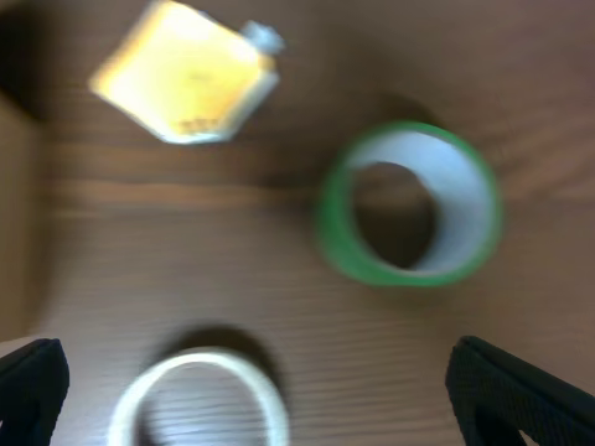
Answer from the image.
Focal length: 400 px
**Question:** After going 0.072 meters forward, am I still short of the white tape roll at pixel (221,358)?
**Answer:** yes

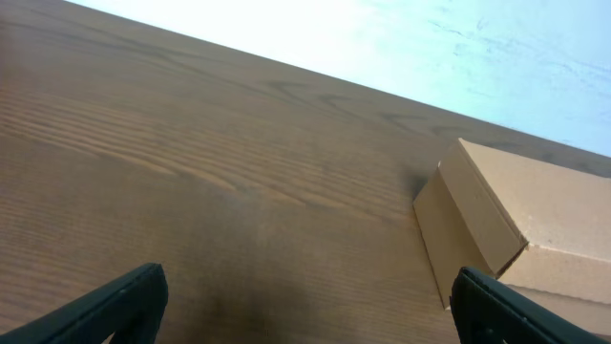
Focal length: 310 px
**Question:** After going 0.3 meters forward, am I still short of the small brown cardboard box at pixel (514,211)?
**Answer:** no

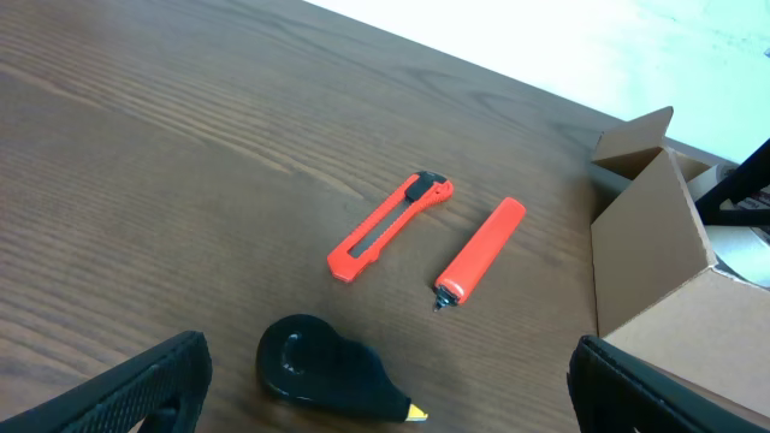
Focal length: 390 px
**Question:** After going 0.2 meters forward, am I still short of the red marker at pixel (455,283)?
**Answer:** no

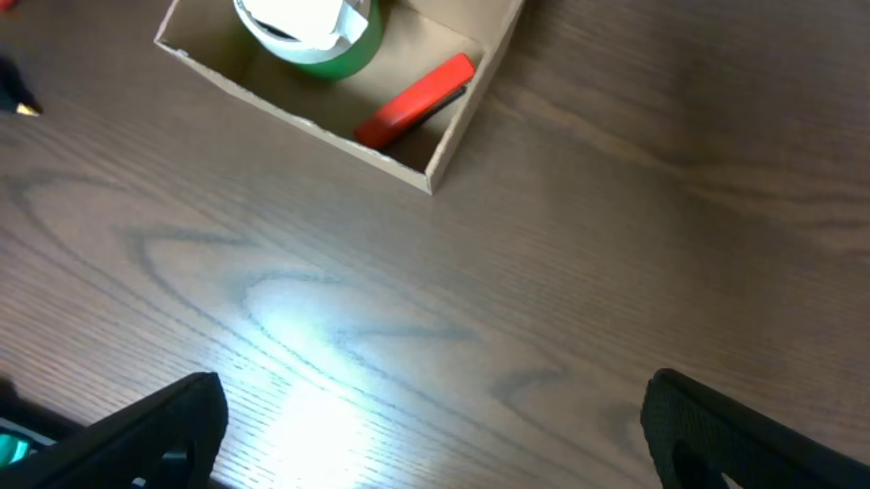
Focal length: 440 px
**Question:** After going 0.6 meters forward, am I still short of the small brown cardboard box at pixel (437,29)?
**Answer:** no

